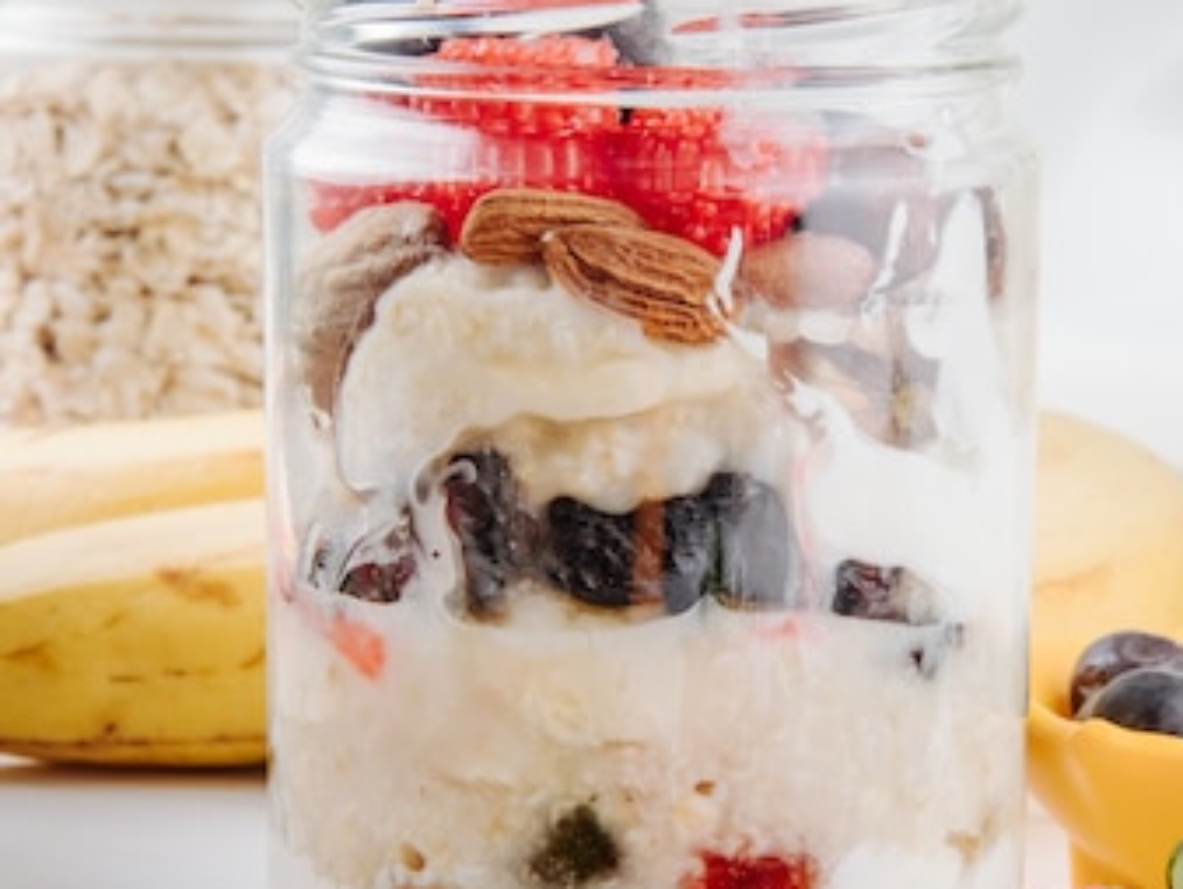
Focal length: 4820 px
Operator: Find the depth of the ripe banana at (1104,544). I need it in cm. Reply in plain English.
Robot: It's 63.1 cm away.
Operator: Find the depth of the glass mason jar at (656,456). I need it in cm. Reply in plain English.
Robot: It's 49.2 cm away.
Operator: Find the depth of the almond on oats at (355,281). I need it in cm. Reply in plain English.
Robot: It's 50.4 cm away.
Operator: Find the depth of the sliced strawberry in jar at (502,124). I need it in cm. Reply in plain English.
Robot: It's 49.8 cm away.
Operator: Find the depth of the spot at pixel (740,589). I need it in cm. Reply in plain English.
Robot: It's 49.6 cm away.
